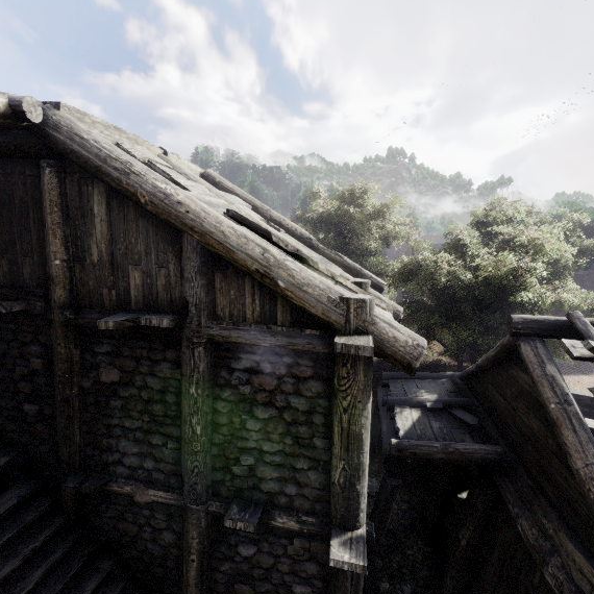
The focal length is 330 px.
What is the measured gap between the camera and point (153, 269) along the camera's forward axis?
5.19 metres

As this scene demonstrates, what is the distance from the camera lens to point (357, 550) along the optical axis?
4.45 metres

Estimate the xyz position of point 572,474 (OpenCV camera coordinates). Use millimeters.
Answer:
(4070, 2627, 4833)

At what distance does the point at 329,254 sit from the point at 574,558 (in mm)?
7276

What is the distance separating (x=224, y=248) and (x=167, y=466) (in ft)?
12.2

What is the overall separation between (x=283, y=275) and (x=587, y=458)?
4.94m

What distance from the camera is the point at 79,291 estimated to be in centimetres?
546

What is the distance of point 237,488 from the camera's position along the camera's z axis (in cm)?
523

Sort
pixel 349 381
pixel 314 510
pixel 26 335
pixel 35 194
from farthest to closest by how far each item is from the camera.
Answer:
pixel 26 335 > pixel 35 194 > pixel 314 510 > pixel 349 381

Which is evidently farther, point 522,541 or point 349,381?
point 522,541

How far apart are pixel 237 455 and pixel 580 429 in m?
5.20

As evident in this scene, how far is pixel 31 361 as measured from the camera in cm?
567

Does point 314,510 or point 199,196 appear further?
point 199,196

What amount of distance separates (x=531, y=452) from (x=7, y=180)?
10127 mm

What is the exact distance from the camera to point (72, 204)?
5.26m

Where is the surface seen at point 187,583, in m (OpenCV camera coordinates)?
(-1.83, 4.77, 5.42)

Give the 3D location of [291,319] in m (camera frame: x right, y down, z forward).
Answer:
(-0.08, 0.33, 4.88)

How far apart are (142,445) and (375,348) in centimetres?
419

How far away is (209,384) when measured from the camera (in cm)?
512

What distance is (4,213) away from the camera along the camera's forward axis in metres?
5.50

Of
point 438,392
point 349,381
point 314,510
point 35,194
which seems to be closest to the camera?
point 349,381

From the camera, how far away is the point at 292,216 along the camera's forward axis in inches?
1910

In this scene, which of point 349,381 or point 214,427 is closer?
point 349,381
